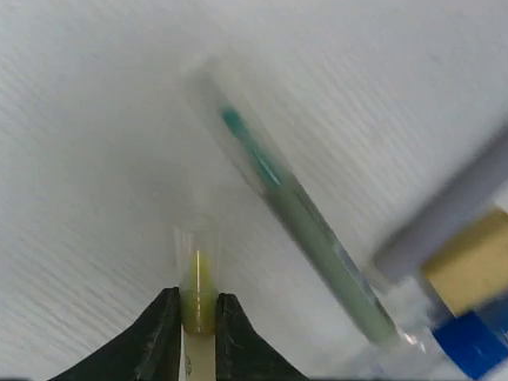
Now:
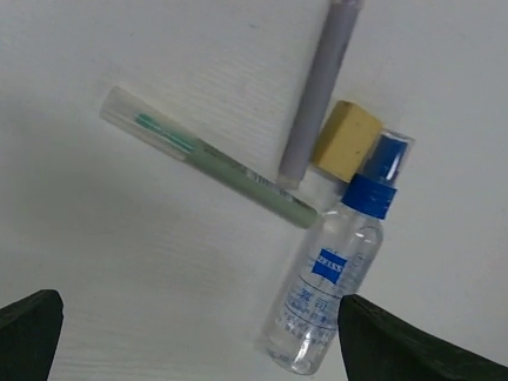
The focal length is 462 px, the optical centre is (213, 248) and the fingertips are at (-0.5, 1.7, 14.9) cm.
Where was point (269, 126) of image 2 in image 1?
[390, 199]
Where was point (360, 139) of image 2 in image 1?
[499, 270]
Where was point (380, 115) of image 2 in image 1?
out of view
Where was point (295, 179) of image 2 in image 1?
[389, 279]
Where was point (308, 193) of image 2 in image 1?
[396, 302]
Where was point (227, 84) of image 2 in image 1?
[363, 121]
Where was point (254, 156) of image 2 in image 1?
[351, 228]
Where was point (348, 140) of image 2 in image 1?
[483, 265]
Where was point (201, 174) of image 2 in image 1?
[275, 220]
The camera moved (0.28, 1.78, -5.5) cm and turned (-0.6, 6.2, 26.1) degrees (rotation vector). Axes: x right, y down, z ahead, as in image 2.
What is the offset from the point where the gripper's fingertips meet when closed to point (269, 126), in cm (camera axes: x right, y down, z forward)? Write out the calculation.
Match in image 1: (390, 199)
Lens distortion: small
Corrected for the turn = (390, 199) rotated by (0.6, -6.2, -26.1) degrees = (298, 136)
Parallax in x = 298 − 269 = 29 px
Pixels from centre = 298 − 213 = 85 px
Depth = (focal length × move right − pixels from centre × move ahead) ÷ parallax = (462 × 0.28 − 85 × (-5.5)) ÷ 29 = (129.36 − (-467.5)) ÷ 29 = 596.86 ÷ 29 = 20.6 cm
Right of the camera = (x − centre x) × depth ÷ focal length = (269 − 213) × 20.6 ÷ 462 = 2.5 cm
Down from the camera = (y − centre y) × depth ÷ focal length = (126 − 248) × 20.6 ÷ 462 = -5.4 cm
Offset = (right, down, depth) − fingertips = (2.5, -5.4, 20.6) − (-0.5, 1.7, 14.9) = (3.0, -7.1, 5.7) cm
Between the fingers? no
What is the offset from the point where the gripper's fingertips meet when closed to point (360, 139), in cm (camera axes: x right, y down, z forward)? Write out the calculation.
Match in image 1: (499, 270)
Lens distortion: small
Corrected for the turn = (499, 270) rotated by (0.6, -6.2, -26.1) degrees = (417, 154)
Parallax in x = 417 − 360 = 57 px
Pixels from centre = 417 − 213 = 204 px
Depth = (focal length × move right − pixels from centre × move ahead) ÷ parallax = (462 × 0.28 − 204 × (-5.5)) ÷ 57 = (129.36 − (-1122)) ÷ 57 = 1251.36 ÷ 57 = 22.0 cm
Right of the camera = (x − centre x) × depth ÷ focal length = (360 − 213) × 22.0 ÷ 462 = 7.0 cm
Down from the camera = (y − centre y) × depth ÷ focal length = (139 − 248) × 22.0 ÷ 462 = -5.2 cm
Offset = (right, down, depth) − fingertips = (7.0, -5.2, 22.0) − (-0.5, 1.7, 14.9) = (7.5, -6.9, 7.1) cm
Between the fingers? no
